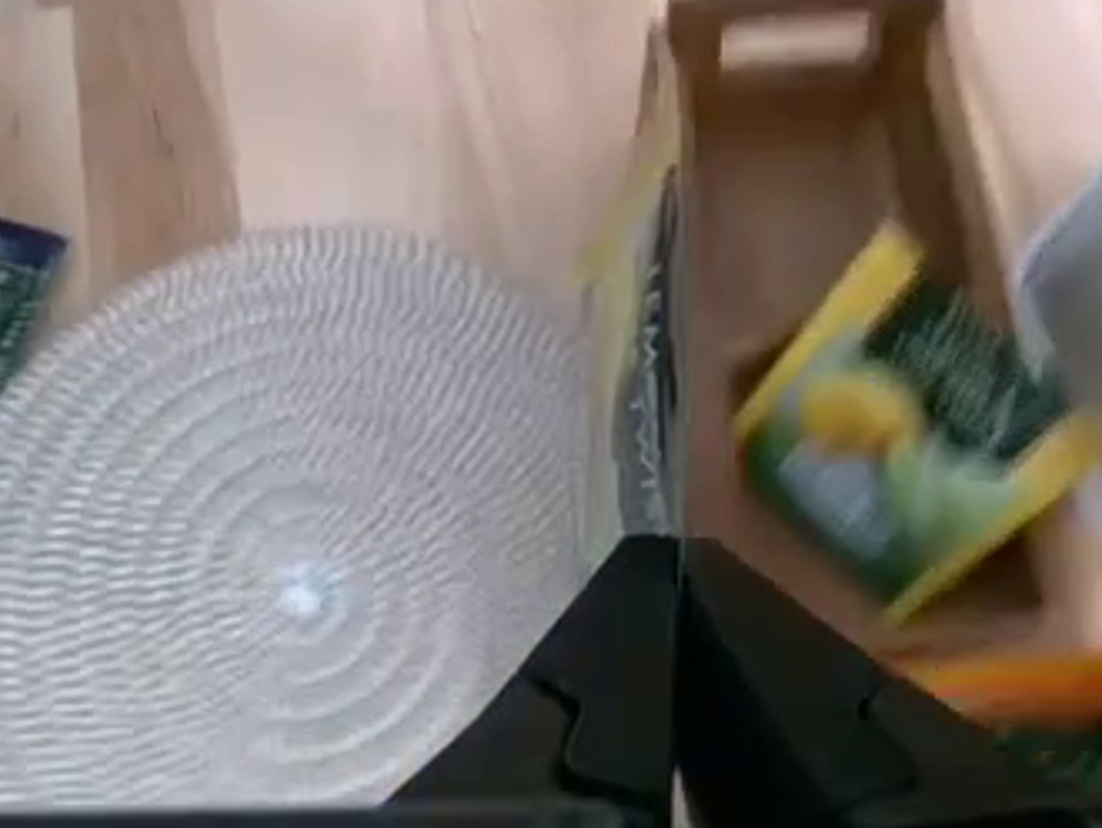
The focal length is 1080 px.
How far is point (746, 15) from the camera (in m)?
0.272
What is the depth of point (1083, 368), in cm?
27.0
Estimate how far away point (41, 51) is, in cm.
32.9
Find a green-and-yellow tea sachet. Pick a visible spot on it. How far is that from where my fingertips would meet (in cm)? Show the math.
Where the fingertips would meet: at (688, 574), depth ≈ 10.9 cm
Green-and-yellow tea sachet: at (913, 442), depth ≈ 23.9 cm
Forward = object depth - fingertip depth = 23.9 - 10.9 = 13.0 cm
Right of the fingertips ≈ 6.2 cm
Down from the fingertips ≈ -0.7 cm
Distance = √(forward² + right² + down²) = √(13.0² + 6.2² + (-0.7)²) = 14.4 cm
